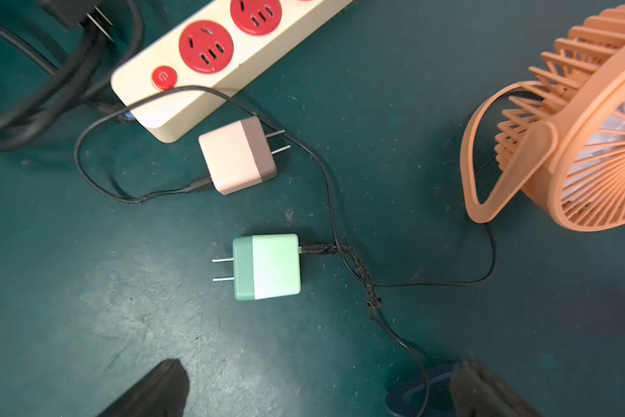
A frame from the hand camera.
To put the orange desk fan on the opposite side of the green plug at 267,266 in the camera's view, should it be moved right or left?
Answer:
left
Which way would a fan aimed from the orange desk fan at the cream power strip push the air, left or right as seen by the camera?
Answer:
left
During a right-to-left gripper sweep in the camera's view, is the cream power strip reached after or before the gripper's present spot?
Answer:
after
